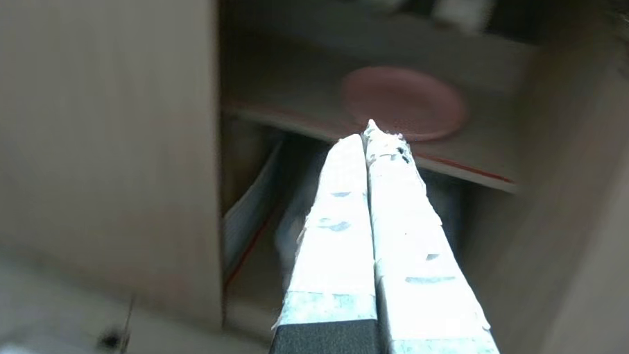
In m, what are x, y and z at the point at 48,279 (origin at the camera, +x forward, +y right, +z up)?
(0.986, -0.577, -0.223)

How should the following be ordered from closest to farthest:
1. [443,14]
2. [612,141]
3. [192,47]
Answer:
[612,141] → [192,47] → [443,14]

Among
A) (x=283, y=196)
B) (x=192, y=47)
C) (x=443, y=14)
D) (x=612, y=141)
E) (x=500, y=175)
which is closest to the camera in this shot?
(x=612, y=141)

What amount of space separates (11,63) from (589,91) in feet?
2.293

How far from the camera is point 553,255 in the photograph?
0.443 metres

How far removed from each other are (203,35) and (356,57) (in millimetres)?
430

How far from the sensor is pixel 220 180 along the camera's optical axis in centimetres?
62.9

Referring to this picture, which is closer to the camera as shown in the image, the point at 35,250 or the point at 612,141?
the point at 612,141

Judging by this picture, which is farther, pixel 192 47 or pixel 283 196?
pixel 283 196

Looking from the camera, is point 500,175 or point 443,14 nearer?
point 500,175

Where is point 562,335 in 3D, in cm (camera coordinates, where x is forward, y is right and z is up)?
(39.7, 22.6, -14.4)

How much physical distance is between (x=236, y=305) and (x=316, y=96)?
43.3 cm

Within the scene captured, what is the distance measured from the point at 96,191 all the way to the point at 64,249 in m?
0.242

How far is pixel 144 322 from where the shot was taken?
940mm

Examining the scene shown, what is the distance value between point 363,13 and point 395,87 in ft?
0.515

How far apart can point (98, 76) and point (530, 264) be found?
565mm

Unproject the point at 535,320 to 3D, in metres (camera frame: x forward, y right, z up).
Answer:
(0.453, 0.229, -0.148)

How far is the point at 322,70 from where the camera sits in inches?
31.48

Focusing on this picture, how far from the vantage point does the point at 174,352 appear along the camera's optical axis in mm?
900

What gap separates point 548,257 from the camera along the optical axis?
0.452 metres

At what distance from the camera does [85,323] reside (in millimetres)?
925

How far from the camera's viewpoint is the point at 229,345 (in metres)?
0.923

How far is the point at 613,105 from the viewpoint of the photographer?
38.4cm
